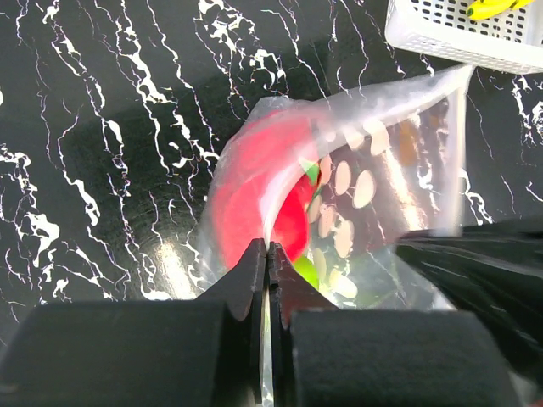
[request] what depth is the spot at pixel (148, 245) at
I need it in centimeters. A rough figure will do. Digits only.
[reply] 37
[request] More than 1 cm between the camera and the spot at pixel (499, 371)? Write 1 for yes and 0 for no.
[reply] 1
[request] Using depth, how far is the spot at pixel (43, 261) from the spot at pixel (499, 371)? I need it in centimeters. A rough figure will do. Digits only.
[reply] 42
